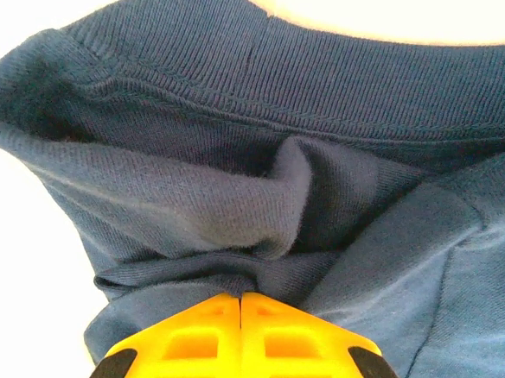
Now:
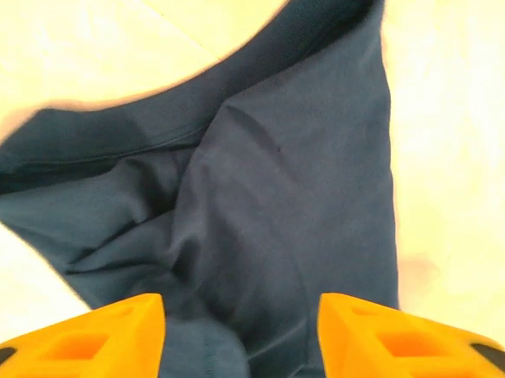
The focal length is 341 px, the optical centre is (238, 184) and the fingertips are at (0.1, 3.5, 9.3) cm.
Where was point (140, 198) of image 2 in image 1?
[298, 224]
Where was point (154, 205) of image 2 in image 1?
[305, 234]
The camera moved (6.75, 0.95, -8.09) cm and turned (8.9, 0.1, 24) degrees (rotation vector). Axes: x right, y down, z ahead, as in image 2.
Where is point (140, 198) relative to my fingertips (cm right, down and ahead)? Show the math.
In image 1: (298, 224)
Lens distortion: small
With the camera's turn undone = (298, 224) rotated by (-8.9, -0.1, -24) degrees = (321, 249)
Disparity in x = 321 - 140 = 181 px
Pixels from centre = 321 - 238 = 83 px
Depth = (focal length × move right - pixels from centre × move ahead) / disparity = (341 × 6.75 - 83 × (-8.09)) / 181 = (2301.75 - (-671.47)) / 181 = 2973.22 / 181 = 16.4 cm
Right of the camera = (x - centre x) × depth / focal length = (140 - 238) × 16.4 / 341 = -4.7 cm
Down from the camera = (y - centre y) × depth / focal length = (198 - 184) × 16.4 / 341 = 0.7 cm
From the fingertips = (right, down, depth) - fingertips = (-4.7, 0.7, 16.4) - (0.1, 3.5, 9.3) = (-4.8, -2.8, 7.1) cm
Between the fingers? no
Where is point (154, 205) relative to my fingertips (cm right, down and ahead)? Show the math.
In image 1: (305, 234)
Lens distortion: small
With the camera's turn undone = (305, 234) rotated by (-8.9, -0.1, -24) degrees = (332, 255)
Disparity in x = 332 - 154 = 178 px
Pixels from centre = 332 - 238 = 94 px
Depth = (focal length × move right - pixels from centre × move ahead) / disparity = (341 × 6.75 - 94 × (-8.09)) / 178 = (2301.75 - (-760.46)) / 178 = 3062.21 / 178 = 17.2 cm
Right of the camera = (x - centre x) × depth / focal length = (154 - 238) × 17.2 / 341 = -4.2 cm
Down from the camera = (y - centre y) × depth / focal length = (205 - 184) × 17.2 / 341 = 1.1 cm
From the fingertips = (right, down, depth) - fingertips = (-4.2, 1.1, 17.2) - (0.1, 3.5, 9.3) = (-4.3, -2.4, 7.9) cm
Between the fingers? no
